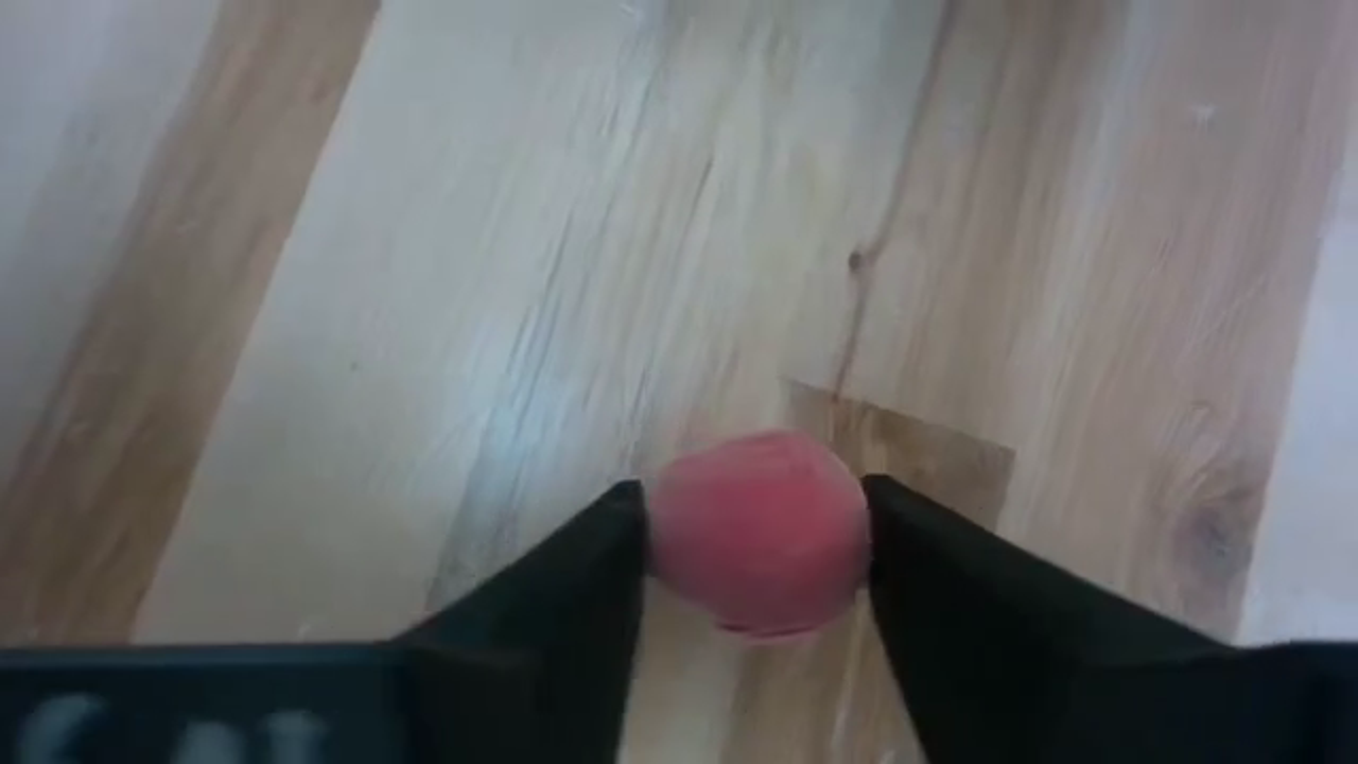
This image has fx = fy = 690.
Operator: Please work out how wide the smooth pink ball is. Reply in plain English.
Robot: Something like 29 mm.
